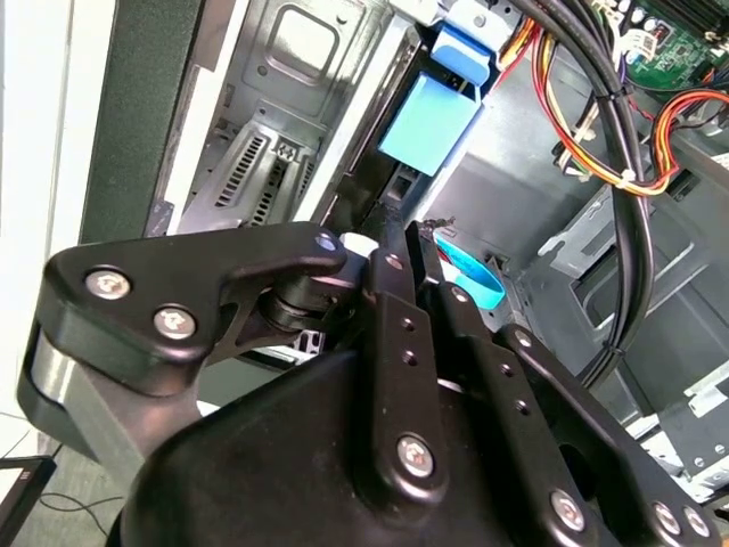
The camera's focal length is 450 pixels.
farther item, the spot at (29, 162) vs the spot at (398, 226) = spot at (29, 162)
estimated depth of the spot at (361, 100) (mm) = 135
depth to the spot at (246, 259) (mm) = 93
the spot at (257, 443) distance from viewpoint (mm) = 64
